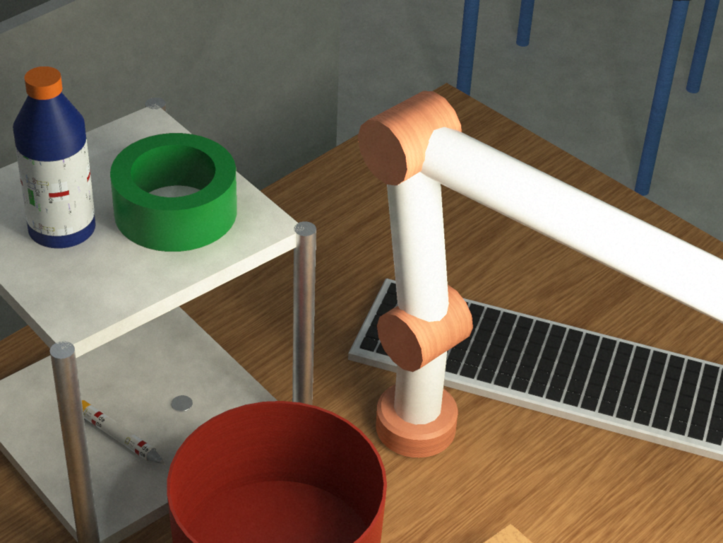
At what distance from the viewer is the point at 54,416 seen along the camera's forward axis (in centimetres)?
153.8

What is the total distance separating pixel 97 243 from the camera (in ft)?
4.395

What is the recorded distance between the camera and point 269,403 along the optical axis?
1429mm

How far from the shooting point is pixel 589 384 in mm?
1599

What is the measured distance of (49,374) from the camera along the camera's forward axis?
158.2 cm

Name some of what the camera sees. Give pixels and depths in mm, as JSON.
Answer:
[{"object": "keyboard", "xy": [574, 375], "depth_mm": 1608}, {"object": "coin", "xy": [181, 404], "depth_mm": 1555}]

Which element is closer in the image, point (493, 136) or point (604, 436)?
point (604, 436)

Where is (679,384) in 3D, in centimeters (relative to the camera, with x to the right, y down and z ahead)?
(34.3, 12.1, 160.9)

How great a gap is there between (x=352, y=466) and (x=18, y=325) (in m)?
0.712

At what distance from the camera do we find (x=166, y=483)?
147.8cm

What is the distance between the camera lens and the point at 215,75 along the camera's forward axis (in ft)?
6.630

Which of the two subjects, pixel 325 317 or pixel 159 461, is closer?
pixel 159 461

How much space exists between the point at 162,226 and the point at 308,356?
0.230m

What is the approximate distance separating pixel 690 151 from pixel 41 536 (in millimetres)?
1879

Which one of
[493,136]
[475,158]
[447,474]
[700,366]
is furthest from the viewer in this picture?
[493,136]

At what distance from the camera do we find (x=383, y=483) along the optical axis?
1.360 metres

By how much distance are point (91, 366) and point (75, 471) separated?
27.8 centimetres

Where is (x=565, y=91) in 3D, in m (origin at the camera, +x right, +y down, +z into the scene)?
(0.427, -0.375, 3.117)
